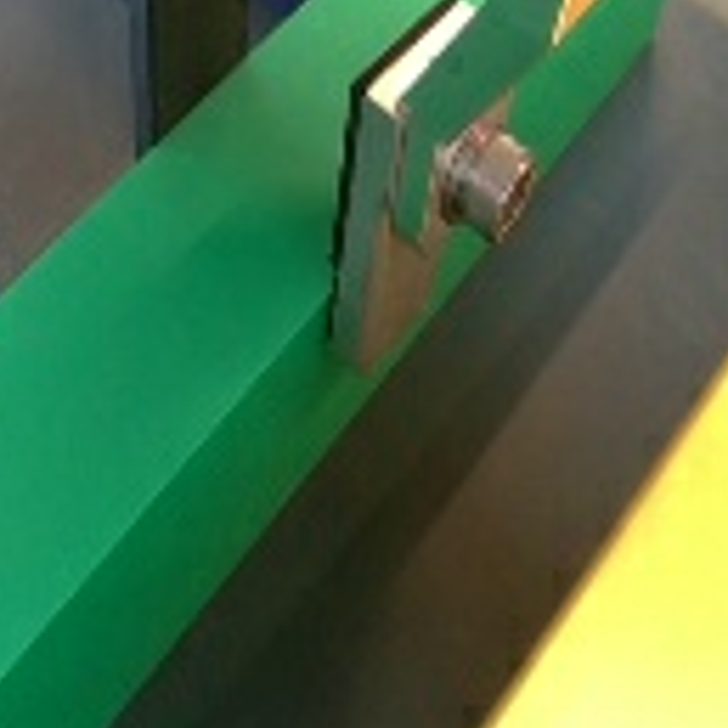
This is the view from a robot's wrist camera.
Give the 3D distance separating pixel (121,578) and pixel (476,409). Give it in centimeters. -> Measured in 3D, the distance from pixel (121,578) to pixel (476,409) is 7.8 cm.
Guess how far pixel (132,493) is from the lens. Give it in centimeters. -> Pixel (132,493) has a depth from the camera of 11.4 cm.
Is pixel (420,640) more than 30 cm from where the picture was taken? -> no
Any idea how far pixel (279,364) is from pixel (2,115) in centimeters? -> The 3D distance between pixel (279,364) and pixel (2,115) comes to 10.8 cm.
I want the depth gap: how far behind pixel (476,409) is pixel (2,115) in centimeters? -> Relative to pixel (476,409), pixel (2,115) is further back by 2.6 cm.
